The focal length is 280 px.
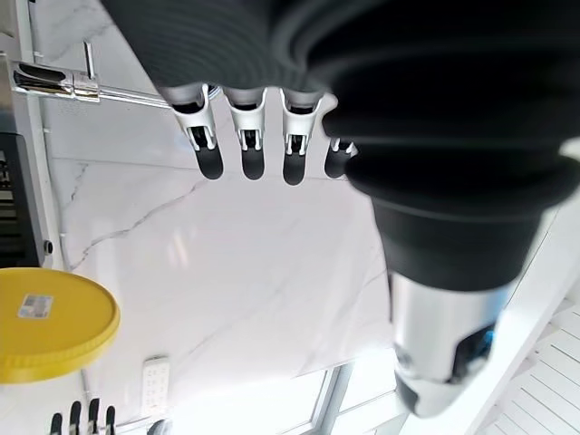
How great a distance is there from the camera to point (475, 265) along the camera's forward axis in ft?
0.178

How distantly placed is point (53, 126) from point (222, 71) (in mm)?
631

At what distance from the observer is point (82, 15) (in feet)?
1.538

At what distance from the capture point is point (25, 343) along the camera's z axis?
288 mm

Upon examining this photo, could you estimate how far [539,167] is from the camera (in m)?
0.046

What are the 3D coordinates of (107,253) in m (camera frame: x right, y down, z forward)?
(-0.427, 0.044, 0.643)

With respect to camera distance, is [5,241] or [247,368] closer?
[5,241]

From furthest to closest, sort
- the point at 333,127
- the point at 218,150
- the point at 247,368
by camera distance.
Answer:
the point at 247,368 → the point at 218,150 → the point at 333,127

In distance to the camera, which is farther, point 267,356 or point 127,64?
point 267,356

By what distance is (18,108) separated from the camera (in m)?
0.386

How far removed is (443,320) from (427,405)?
3.2cm

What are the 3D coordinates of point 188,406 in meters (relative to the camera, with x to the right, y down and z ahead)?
(-0.364, 0.595, 0.971)

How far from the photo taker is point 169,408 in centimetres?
93.3

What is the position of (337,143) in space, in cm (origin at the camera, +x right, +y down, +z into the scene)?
(2.2, -4.7, 14.5)

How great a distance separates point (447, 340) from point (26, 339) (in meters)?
0.402

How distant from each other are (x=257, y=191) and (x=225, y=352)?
0.565 m

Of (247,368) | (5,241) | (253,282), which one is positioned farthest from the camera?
(247,368)

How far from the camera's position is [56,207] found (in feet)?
1.843

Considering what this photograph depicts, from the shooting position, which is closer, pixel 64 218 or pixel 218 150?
pixel 218 150

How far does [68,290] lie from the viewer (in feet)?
1.269

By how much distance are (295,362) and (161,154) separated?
933 millimetres

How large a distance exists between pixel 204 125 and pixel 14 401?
769 mm

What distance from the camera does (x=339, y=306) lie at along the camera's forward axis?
1123 mm
